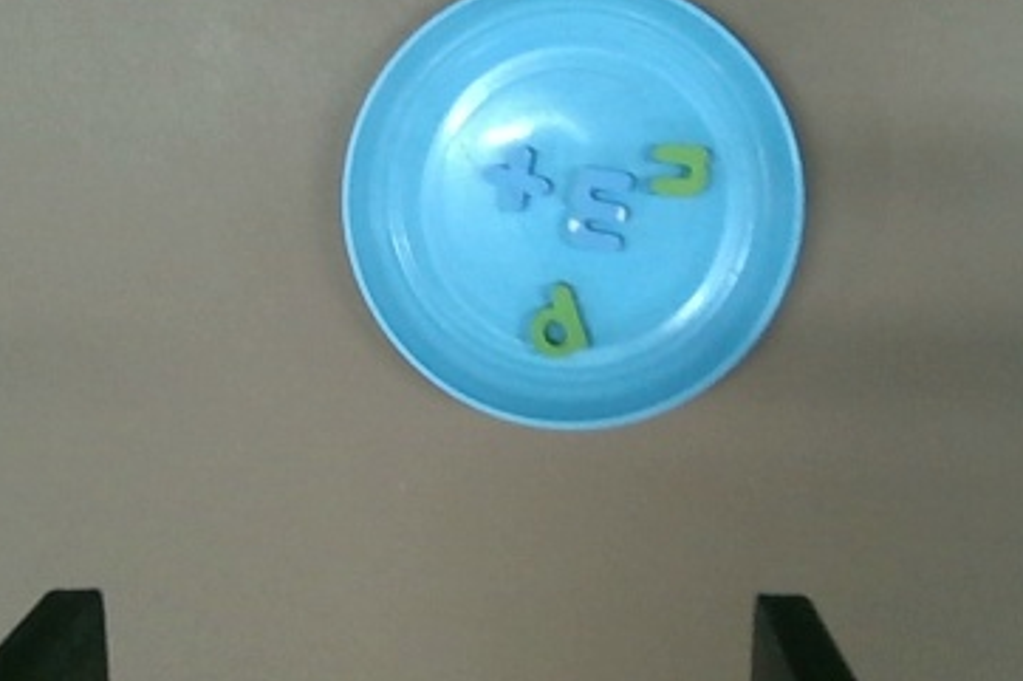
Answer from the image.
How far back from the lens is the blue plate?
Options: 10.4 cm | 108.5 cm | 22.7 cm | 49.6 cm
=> 49.6 cm
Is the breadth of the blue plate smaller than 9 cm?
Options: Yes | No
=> No
